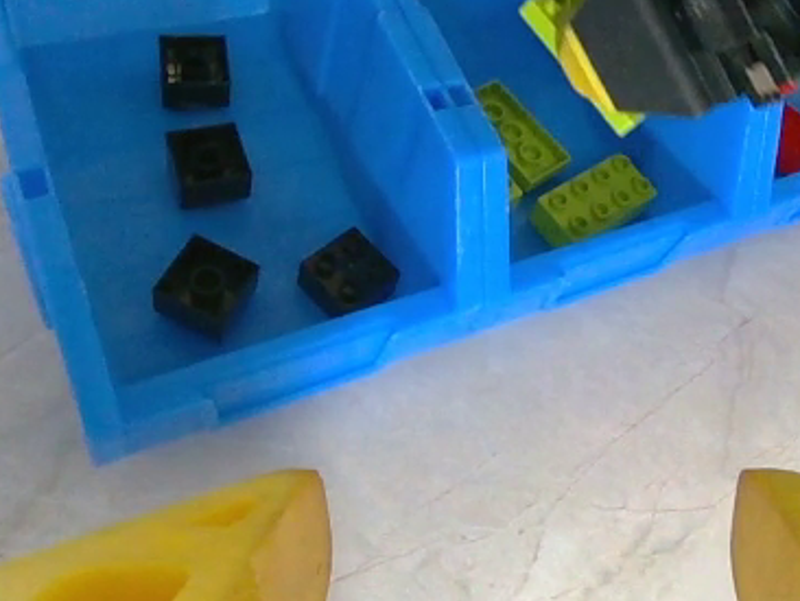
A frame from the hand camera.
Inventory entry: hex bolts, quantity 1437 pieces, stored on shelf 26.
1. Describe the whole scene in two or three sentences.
Blue plastic bins sit side by side on a pale, veined surface, with four black toy bricks in the left section and green ones in the next. A dark mechanical part reaches in at the top right, next to a green and yellow piece. Two yellow gripper fingers show at the bottom of the view.
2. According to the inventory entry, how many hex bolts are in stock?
There are 1437 pieces in stock.
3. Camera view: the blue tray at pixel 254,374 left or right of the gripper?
left
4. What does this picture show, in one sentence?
It shows toy building bricks sorted by colour into blue plastic compartments, seen from a camera above a gripper's fingers.
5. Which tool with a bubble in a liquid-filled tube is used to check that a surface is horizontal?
It is a spirit level.
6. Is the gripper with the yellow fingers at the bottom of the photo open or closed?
The gripper is open.
